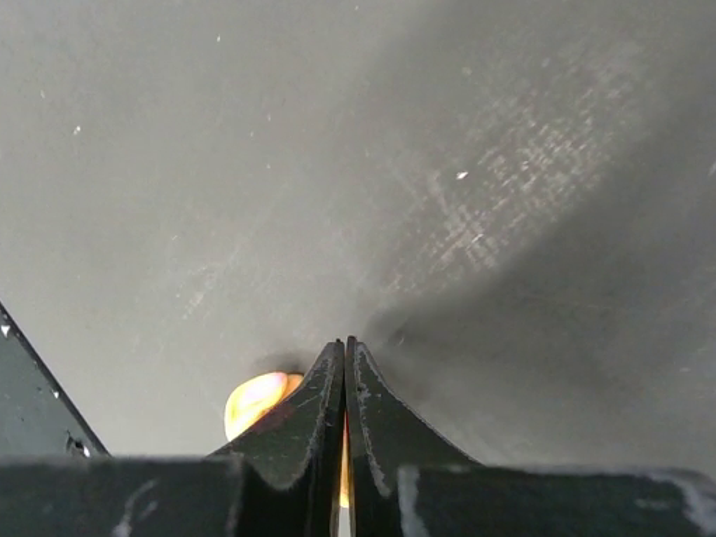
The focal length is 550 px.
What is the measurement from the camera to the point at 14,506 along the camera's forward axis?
3.1cm

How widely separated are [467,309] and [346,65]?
0.231 ft

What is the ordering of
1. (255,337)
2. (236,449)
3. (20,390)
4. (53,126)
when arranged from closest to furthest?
1. (236,449)
2. (255,337)
3. (53,126)
4. (20,390)

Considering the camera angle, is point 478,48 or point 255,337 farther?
point 255,337

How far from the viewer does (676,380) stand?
4.81 inches

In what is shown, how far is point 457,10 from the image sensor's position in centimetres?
12.7

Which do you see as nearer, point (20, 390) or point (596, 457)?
point (596, 457)

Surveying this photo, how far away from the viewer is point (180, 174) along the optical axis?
0.178m

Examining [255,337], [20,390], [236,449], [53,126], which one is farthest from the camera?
[20,390]

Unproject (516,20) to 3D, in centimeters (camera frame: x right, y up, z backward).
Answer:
(3.5, 5.5, -12.2)

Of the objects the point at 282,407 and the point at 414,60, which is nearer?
the point at 282,407

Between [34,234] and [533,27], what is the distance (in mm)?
202

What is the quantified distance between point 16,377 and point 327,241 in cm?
18.3

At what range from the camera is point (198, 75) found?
0.545 ft

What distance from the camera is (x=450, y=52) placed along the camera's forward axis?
0.426ft

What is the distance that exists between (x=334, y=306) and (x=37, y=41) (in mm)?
146

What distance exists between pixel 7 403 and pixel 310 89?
0.711ft

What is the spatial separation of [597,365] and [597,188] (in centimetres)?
4.2

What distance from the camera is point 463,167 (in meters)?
0.135

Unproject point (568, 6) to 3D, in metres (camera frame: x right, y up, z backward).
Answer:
(0.045, 0.056, -0.116)

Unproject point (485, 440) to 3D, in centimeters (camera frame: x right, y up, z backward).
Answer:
(3.5, -4.7, -14.8)

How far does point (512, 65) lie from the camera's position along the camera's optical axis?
0.124 m

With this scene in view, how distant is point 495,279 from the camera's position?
0.449ft
